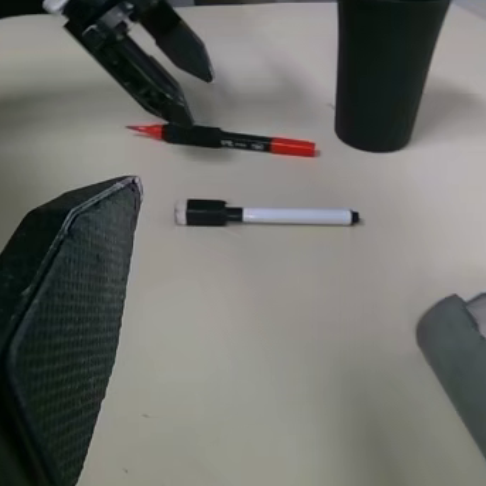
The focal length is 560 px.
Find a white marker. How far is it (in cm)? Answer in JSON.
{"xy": [196, 211], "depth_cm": 32.6}
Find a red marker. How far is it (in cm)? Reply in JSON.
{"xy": [199, 136], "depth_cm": 40.1}
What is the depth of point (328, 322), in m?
0.272
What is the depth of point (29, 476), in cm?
6.2
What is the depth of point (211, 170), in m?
0.387
